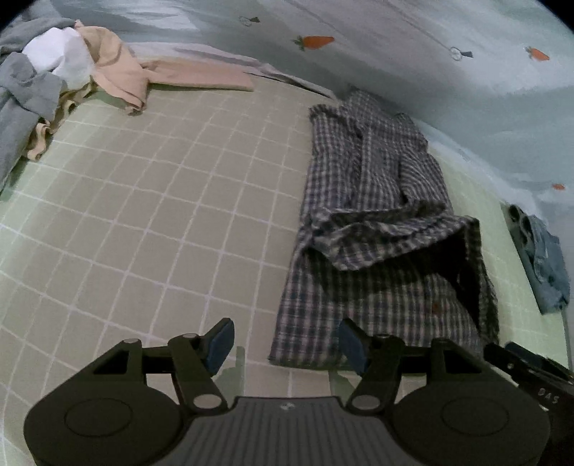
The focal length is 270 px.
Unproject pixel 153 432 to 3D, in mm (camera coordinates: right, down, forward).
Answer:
(-29, 39, 43)

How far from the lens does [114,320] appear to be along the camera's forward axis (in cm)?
17.9

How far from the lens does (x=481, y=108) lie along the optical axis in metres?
0.390

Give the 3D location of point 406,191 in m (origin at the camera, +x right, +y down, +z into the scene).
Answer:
(0.163, -0.087, 0.331)

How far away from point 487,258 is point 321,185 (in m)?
0.355

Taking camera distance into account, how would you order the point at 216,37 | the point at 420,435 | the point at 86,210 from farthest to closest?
the point at 216,37 > the point at 86,210 > the point at 420,435

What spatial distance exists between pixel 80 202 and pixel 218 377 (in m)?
0.224

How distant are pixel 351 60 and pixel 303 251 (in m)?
0.401

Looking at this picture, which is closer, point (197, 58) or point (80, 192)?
point (80, 192)

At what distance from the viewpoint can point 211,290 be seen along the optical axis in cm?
22.1

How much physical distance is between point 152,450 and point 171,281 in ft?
0.622

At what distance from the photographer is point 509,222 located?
1.668 ft

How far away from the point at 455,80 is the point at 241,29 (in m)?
0.428

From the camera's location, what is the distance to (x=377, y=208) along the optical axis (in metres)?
0.280

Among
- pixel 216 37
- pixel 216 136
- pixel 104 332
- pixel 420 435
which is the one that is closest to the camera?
pixel 420 435

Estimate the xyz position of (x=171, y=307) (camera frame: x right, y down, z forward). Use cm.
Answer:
(-9.6, 4.4, 20.2)

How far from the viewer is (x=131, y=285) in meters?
0.198

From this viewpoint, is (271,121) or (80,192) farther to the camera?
(271,121)

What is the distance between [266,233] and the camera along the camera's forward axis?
0.871 ft

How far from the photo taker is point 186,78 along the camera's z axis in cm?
35.2

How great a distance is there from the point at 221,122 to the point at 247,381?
12.80 inches

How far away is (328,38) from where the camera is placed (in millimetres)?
354

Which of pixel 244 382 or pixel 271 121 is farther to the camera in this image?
pixel 271 121
